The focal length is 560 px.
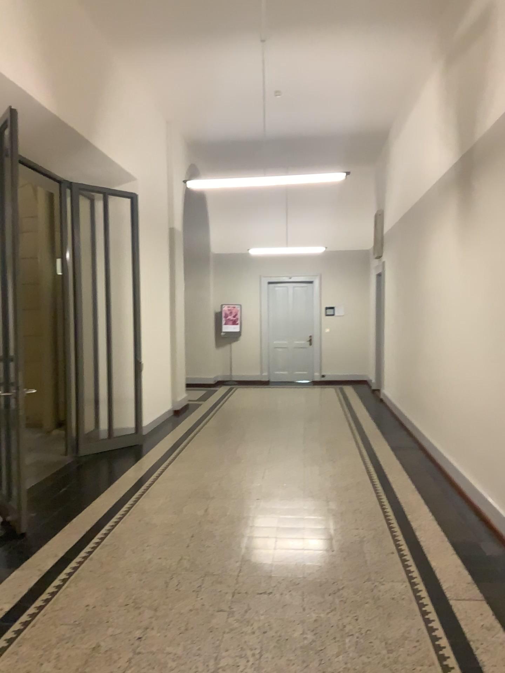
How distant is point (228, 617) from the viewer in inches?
116

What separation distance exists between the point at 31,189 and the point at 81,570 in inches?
112

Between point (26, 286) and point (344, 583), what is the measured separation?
9.85 ft

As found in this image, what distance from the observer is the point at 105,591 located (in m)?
3.24

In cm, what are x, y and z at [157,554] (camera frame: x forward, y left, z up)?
(370, 62, -149)

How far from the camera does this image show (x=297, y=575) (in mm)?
3385

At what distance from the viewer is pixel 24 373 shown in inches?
168

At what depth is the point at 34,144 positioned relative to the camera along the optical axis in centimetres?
457

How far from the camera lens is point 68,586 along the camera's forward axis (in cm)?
330

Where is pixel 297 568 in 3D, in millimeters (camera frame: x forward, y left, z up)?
(3486, -284, -1482)

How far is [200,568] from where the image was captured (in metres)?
3.50

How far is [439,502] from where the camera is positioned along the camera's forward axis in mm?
4602

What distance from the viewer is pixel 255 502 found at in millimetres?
4652

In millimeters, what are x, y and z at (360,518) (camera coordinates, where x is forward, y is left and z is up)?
(4297, -833, -1444)

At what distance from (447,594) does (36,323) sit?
3406 mm
